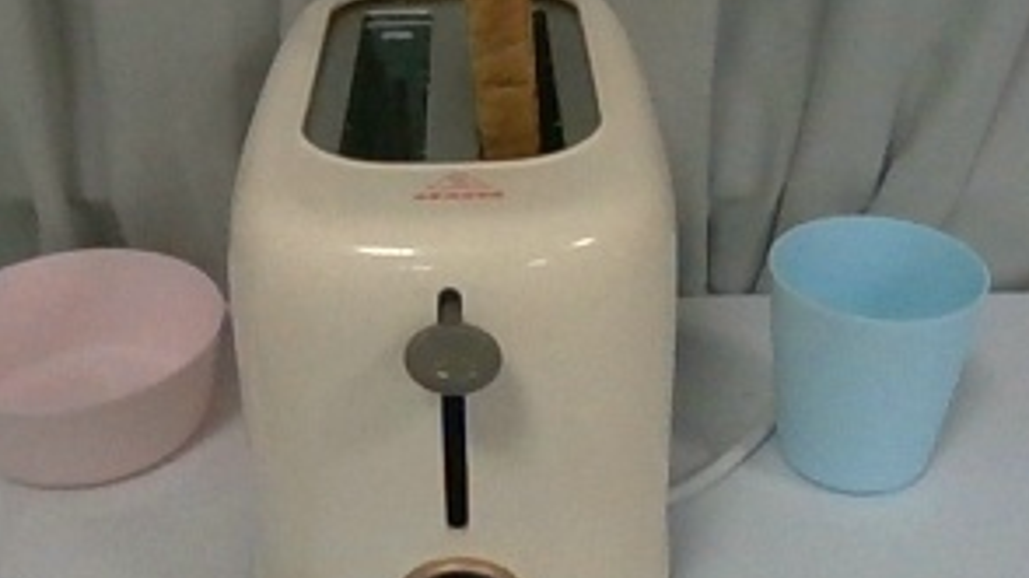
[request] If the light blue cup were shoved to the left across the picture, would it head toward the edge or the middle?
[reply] the middle
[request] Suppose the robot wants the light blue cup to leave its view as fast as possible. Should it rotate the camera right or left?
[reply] left
